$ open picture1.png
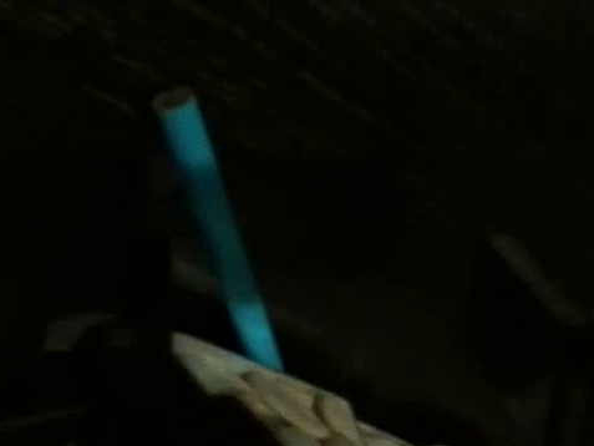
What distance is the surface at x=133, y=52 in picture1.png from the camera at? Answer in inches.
6
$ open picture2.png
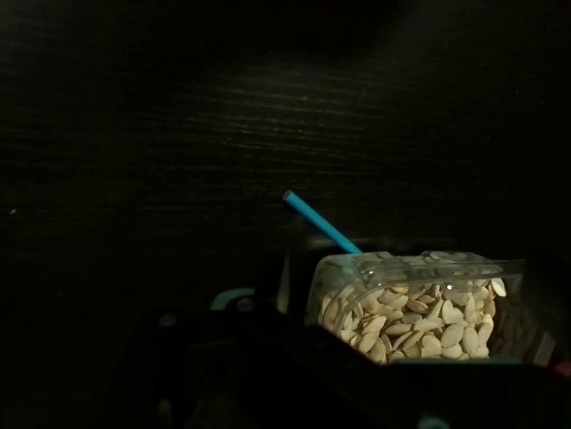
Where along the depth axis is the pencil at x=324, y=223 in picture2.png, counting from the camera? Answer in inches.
11
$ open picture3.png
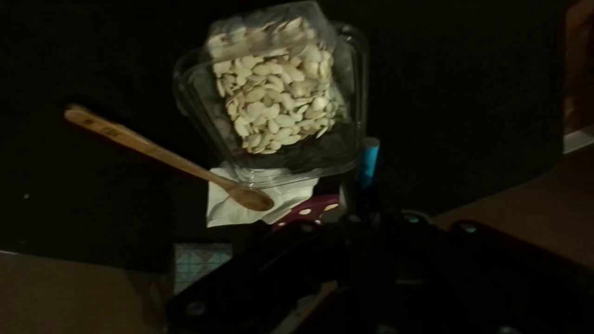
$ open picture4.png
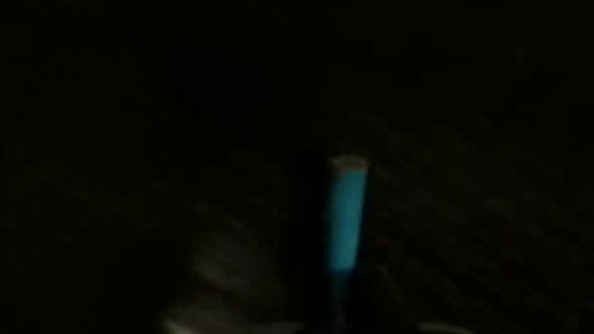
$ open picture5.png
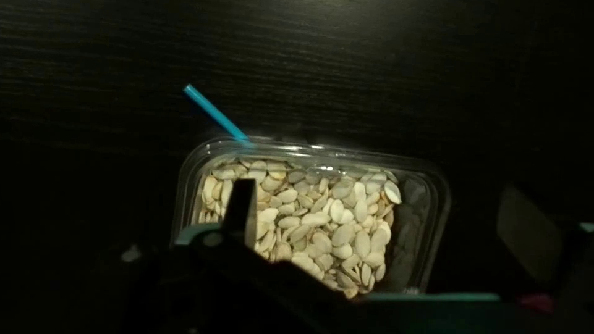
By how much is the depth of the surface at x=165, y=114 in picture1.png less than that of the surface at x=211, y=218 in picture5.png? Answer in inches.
7
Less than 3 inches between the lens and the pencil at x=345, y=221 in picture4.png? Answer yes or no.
no
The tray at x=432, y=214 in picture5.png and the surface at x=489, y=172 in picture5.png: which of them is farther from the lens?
surface at x=489, y=172 in picture5.png
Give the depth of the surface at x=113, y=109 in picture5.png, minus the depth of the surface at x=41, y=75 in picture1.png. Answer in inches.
7
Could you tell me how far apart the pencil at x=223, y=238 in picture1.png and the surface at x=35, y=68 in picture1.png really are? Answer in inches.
2
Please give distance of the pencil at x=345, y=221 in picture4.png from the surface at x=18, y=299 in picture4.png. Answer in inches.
3
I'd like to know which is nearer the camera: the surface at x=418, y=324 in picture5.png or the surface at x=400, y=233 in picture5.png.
surface at x=418, y=324 in picture5.png
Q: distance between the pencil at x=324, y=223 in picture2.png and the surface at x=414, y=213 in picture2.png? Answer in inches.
3
